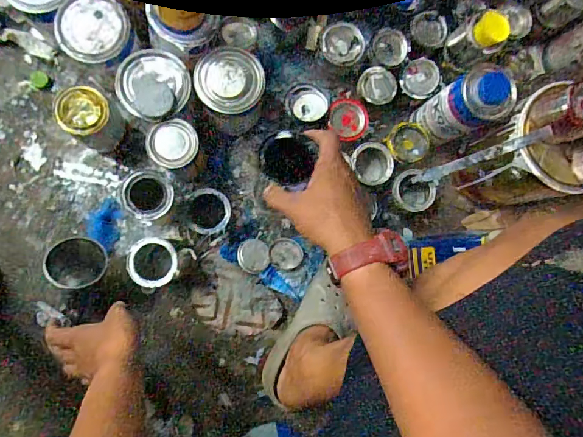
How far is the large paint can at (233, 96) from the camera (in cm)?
66.9
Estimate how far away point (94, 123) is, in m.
0.620
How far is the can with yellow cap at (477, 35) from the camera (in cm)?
68.3
